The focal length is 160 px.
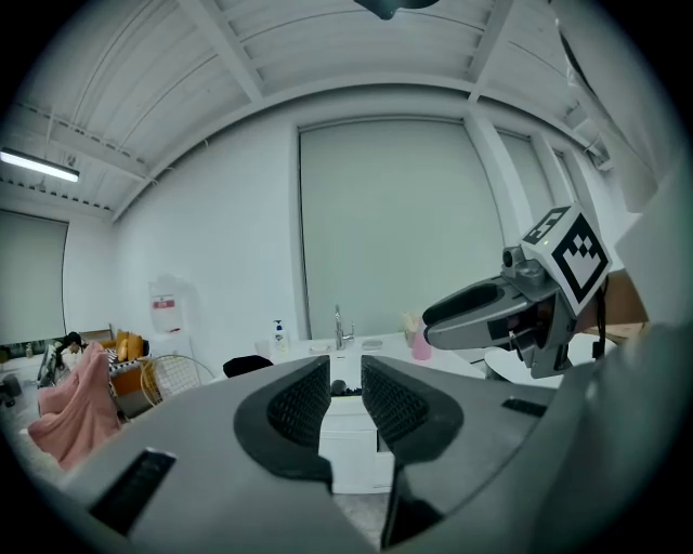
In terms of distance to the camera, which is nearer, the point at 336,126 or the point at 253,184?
the point at 253,184

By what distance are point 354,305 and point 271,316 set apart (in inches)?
21.29

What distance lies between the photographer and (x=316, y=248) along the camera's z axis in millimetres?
1121

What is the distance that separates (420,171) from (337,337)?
133.0 centimetres

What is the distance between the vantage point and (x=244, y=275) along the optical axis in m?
0.998

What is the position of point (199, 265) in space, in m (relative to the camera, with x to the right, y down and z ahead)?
(-1.161, -0.090, 1.054)

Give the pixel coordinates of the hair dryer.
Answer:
(338, 386)

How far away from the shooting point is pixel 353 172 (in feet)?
3.709

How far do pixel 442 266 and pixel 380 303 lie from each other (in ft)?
1.650

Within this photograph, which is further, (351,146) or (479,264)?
(351,146)

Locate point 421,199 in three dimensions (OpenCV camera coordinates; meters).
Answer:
(0.554, -0.567, 1.077)

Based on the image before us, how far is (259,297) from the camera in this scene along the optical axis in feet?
3.212

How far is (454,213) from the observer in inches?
41.39

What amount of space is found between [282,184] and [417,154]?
108.9 centimetres

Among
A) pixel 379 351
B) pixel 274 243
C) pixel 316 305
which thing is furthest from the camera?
pixel 316 305

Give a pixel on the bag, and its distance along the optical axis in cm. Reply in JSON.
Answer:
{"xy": [250, 366], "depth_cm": 65.4}

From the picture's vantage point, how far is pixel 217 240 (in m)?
1.041

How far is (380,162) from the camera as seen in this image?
111.7 cm

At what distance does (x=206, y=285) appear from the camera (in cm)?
103.7
